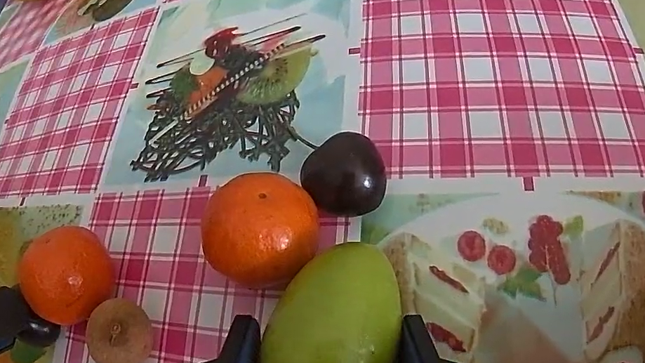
How wide must the gripper open to fit around the mandarin seen at (257, 220)? Report lengths in centimetres. Roughly is fine.
Answer: 3
How far away from the viewer does the brown fruit seen at (121, 338) sit? Report lengths in centimetres. Roughly is fine.
Answer: 13
Tell me which of the green fruit seen at (327, 354) and the mandarin seen at (257, 220) sits nearer to the lens.
Answer: green fruit
